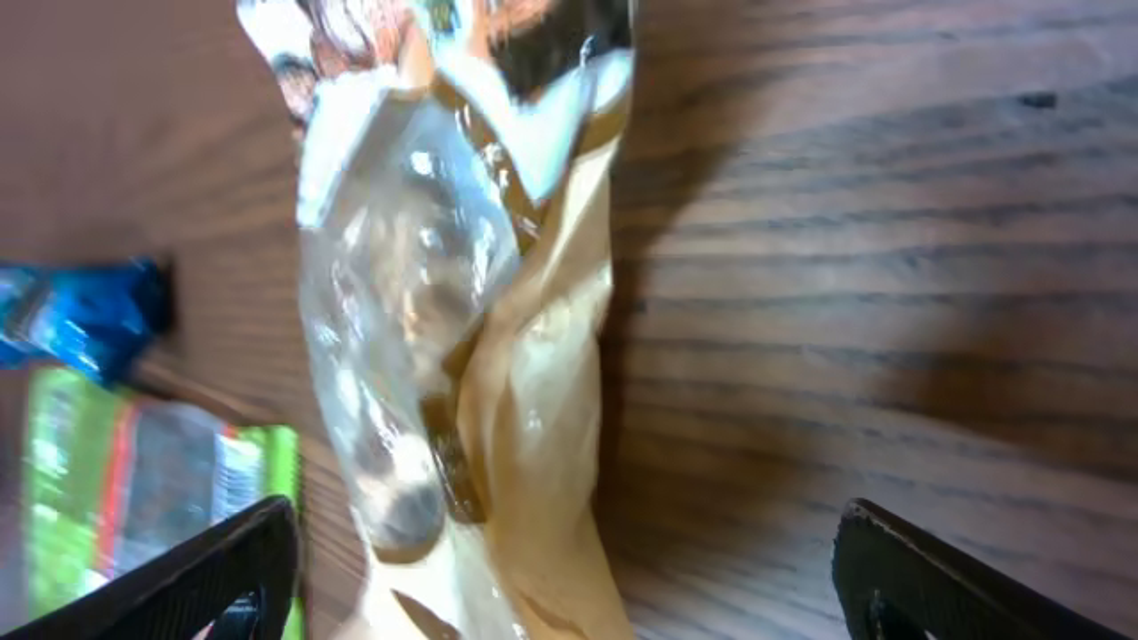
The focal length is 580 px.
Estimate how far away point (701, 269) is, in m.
0.133
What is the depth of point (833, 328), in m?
0.120
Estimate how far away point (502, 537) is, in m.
0.124
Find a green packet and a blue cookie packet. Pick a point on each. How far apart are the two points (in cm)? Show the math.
Green packet: at (144, 470), depth ≈ 25.7 cm
Blue cookie packet: at (84, 317), depth ≈ 24.5 cm
Offset across the image ≈ 7.1 cm
Depth offset = 25.7 − 24.5 = 1.2 cm
Straight-line distance = √(offset across the image² + depth offset²) = √(7.1² + 1.2²) = 7.2 cm
